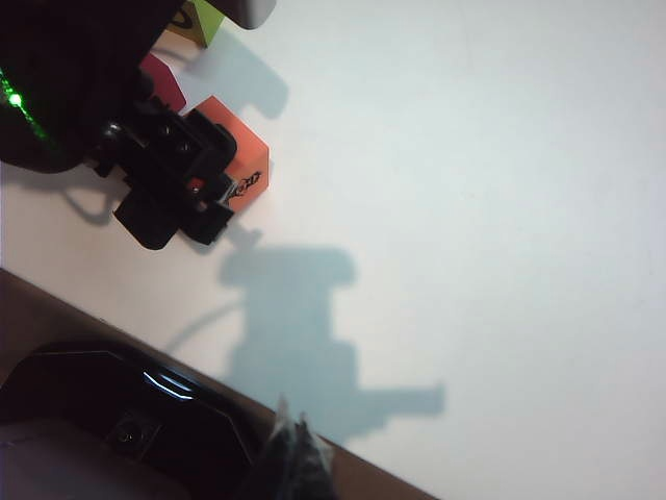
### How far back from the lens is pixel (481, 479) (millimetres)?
approximately 320 millimetres

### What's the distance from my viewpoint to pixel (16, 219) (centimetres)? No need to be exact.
approximately 32 centimetres

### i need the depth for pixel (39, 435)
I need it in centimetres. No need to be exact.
approximately 75 centimetres

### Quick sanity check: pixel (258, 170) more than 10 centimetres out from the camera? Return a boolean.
true

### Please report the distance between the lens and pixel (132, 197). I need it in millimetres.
approximately 204 millimetres

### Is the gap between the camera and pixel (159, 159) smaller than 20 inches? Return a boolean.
true

